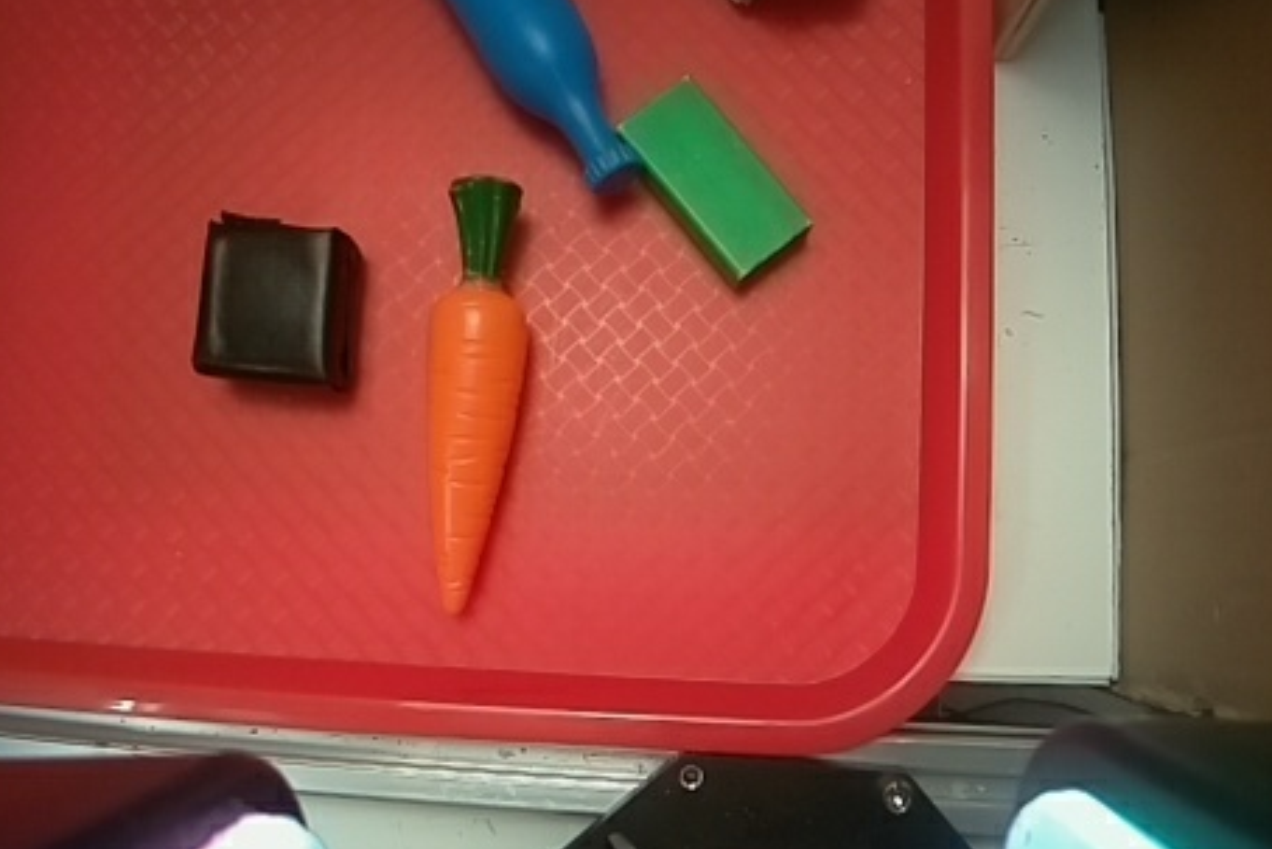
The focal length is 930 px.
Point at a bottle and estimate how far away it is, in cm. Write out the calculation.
Location: (528, 29)
Opposite edges: (482, 59), (573, 4)
Apparent size = sqrt((573 - 482)^2 + (59 - 4)^2) = 106 px
Physical size: about 3.3 cm
Distance = focal length * physical size / apparent size = 930 * 3.3 / 106 = 29.0 cm
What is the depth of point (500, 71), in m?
0.285
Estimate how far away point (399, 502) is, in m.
0.292
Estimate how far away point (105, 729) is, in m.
0.286
